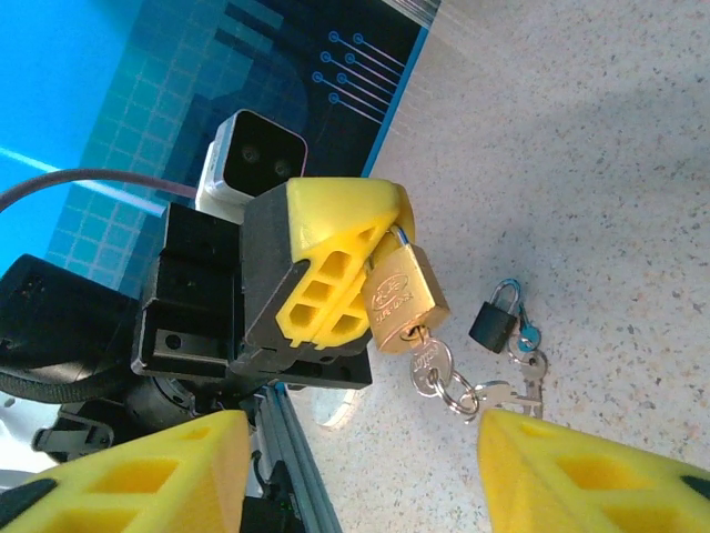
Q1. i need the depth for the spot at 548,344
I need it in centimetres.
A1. 26.3 cm.

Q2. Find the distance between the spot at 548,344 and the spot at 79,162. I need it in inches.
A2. 26.9 in.

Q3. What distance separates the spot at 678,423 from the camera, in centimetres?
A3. 18.6 cm.

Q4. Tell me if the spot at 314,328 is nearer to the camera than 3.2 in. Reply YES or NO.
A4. NO.

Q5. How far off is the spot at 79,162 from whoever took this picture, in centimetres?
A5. 64.2 cm.

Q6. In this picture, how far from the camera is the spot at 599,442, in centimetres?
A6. 7.3 cm.

